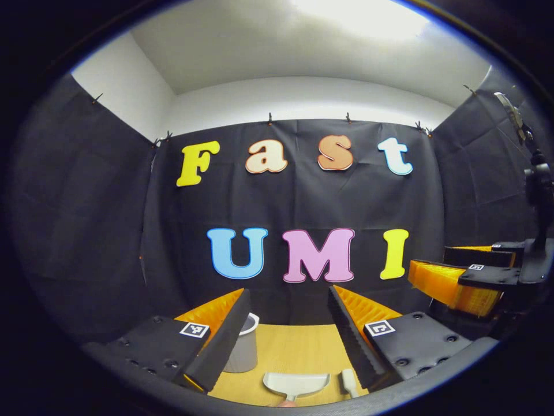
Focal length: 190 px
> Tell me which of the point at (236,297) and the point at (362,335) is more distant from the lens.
The point at (236,297) is farther.
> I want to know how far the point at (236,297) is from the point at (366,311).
Roughly 10.3cm in a straight line.
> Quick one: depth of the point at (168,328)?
Around 6.6cm.
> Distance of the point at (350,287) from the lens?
70.3cm or so.
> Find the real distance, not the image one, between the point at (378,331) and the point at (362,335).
Approximately 1.3cm.
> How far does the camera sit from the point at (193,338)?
The point at (193,338) sits about 6.2cm away.
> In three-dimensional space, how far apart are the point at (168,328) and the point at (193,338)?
Close to 1.9cm.
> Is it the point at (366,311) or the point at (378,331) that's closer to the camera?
I'd say the point at (378,331).
